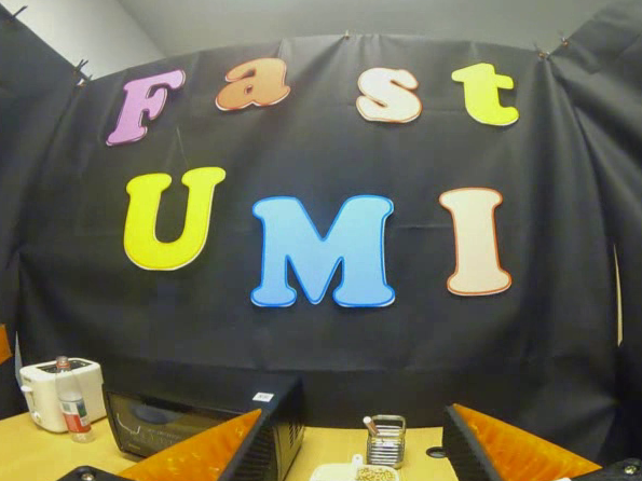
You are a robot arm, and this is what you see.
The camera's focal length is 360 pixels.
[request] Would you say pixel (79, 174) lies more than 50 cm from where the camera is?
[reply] yep
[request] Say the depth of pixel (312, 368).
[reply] 71 cm
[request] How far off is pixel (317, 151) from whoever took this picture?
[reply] 86 cm
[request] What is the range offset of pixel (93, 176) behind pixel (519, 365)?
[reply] 28 cm
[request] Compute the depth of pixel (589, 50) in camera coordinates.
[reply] 70 cm
